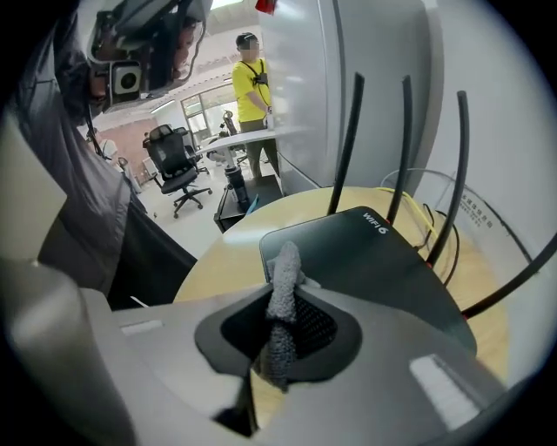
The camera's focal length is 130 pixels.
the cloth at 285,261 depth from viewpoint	0.108 metres.
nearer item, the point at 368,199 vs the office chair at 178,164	The point at 368,199.
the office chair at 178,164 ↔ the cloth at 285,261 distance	2.236 metres.
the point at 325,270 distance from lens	0.120 metres.
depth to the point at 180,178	1.501 metres.
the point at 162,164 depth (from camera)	1.423 metres.
